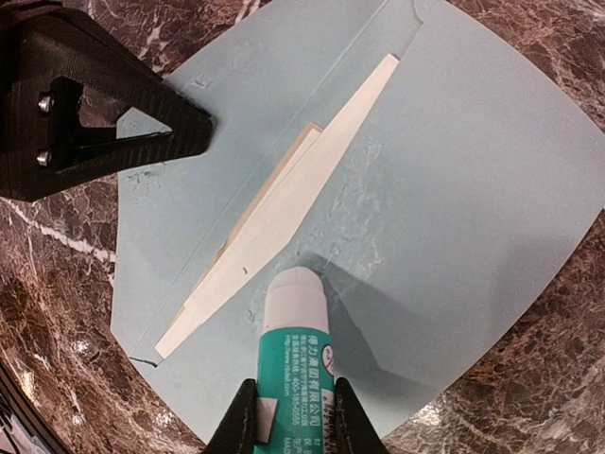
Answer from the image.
### Need to know if pixel (x=88, y=355) is further from the camera than pixel (x=518, y=366). (Y/N)
Y

### Order pixel (x=299, y=44) and pixel (x=296, y=372) by distance to the camera: which is closest? Use a full sentence.
Weighing pixel (x=299, y=44) against pixel (x=296, y=372) for camera distance, the nearer is pixel (x=296, y=372).

### Tell me how far into the scene pixel (x=397, y=396) sits, measured from the camera. Use a full sentence.
From the lens, pixel (x=397, y=396) is about 10.6 centimetres away.

### Let me know how far beyond pixel (x=278, y=201) pixel (x=146, y=222) sits along the viewing direction. Use a full sentence.
The additional distance from the camera to pixel (x=146, y=222), beyond pixel (x=278, y=201), is 2.2 centimetres.

### how far pixel (x=299, y=44) from pixel (x=146, y=222)
Use a full sentence.
Going straight from pixel (x=299, y=44) to pixel (x=146, y=222) covers 10.1 centimetres.

### How far would I have to move to get from pixel (x=296, y=372) to pixel (x=278, y=201) in a straight line? Use a full sentence.
The vector from pixel (x=296, y=372) to pixel (x=278, y=201) has a length of 6.0 centimetres.

